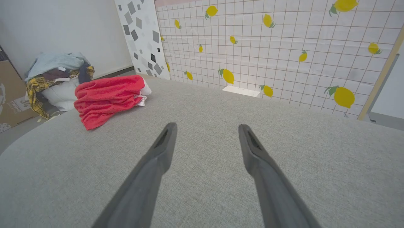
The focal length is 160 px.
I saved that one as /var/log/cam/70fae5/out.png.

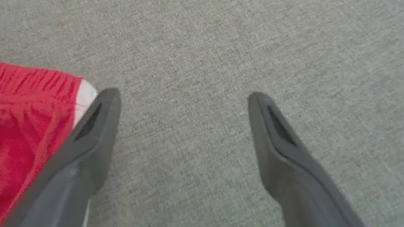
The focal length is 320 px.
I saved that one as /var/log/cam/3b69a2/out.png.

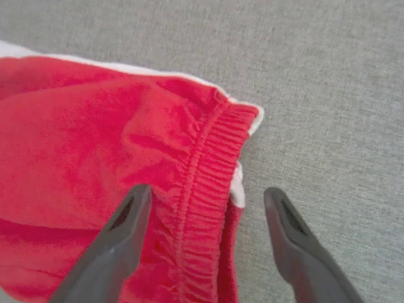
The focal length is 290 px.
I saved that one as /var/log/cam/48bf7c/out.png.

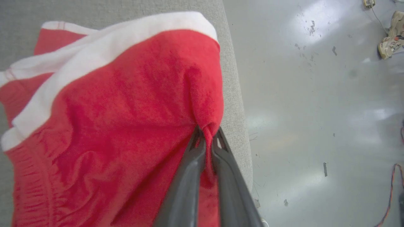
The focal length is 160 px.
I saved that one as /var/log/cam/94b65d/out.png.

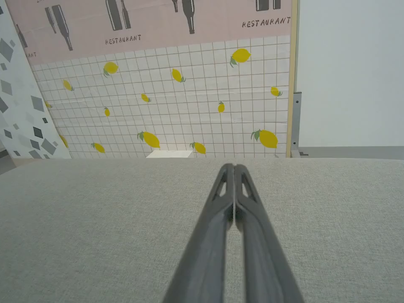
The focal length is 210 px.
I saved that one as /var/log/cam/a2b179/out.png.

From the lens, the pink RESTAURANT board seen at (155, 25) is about eighty-four centimetres away.
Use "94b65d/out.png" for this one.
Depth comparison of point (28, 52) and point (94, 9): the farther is point (94, 9).
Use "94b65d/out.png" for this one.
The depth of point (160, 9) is sixteen centimetres.
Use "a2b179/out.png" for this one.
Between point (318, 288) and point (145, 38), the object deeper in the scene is point (145, 38).
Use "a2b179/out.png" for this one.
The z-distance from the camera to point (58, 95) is one hundred thirteen centimetres.
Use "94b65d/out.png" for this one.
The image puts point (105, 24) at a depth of fourteen centimetres.
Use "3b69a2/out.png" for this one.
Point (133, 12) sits sixteen centimetres from the camera.
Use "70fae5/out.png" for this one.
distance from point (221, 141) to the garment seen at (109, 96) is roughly twenty-six centimetres
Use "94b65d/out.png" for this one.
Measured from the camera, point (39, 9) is twelve centimetres away.
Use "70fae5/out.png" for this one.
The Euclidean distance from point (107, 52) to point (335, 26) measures two hundred one centimetres.
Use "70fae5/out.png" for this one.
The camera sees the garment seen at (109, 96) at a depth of thirty-four centimetres.
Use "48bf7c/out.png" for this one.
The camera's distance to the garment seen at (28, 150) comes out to fourteen centimetres.
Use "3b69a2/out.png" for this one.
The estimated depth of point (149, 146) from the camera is fourteen centimetres.
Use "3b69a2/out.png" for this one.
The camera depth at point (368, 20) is fifteen centimetres.
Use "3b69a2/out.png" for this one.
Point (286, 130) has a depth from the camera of nine centimetres.
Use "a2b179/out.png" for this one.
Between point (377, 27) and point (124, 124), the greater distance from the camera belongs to point (124, 124).
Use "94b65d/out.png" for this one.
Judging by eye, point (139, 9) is fifteen centimetres from the camera.
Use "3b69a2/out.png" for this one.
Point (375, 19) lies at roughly fifteen centimetres from the camera.
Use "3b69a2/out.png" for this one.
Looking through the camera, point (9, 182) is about fourteen centimetres away.
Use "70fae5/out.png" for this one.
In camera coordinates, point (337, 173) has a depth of twenty centimetres.
